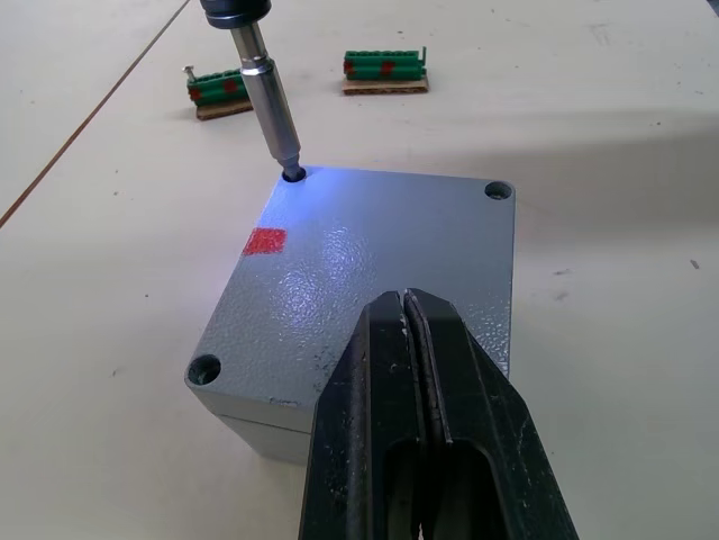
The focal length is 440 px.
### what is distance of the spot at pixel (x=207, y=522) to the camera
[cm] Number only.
13.2

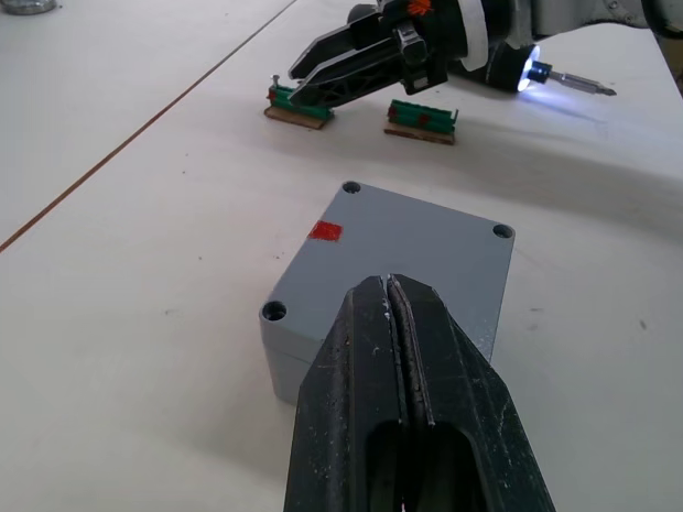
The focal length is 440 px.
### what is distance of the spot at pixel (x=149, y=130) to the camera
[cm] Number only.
29.8

